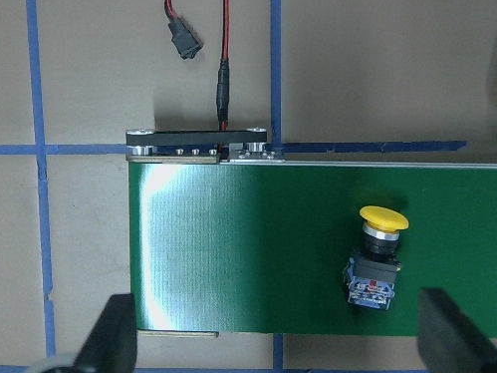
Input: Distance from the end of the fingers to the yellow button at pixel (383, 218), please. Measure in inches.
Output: approximately 9.4in
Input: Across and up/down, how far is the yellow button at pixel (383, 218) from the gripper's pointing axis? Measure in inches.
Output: right 4.1in and down 1.3in
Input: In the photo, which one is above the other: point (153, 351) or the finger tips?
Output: the finger tips
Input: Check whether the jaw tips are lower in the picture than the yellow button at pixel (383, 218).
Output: yes
